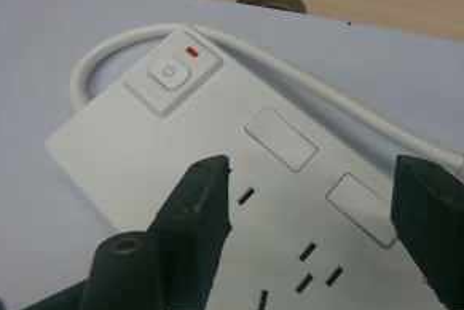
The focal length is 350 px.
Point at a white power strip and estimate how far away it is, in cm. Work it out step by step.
Location: (321, 290)
Opposite edges: (210, 298), (363, 159)
Apparent span = √((363 - 210)² + (298 - 159)²) = 207 px
Actual span ≈ 7.7 cm
Distance = focal length · actual span / apparent span = 350 · 7.7 / 207 = 13.0 cm
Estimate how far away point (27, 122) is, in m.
0.180
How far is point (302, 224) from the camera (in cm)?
12.9
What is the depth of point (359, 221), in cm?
12.8
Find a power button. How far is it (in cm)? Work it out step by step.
Location: (169, 71)
Opposite edges: (160, 81), (179, 62)
Apparent span = √((179 - 160)² + (81 - 62)²) = 27 px
Actual span ≈ 1.2 cm
Distance = focal length · actual span / apparent span = 350 · 1.2 / 27 = 15.6 cm
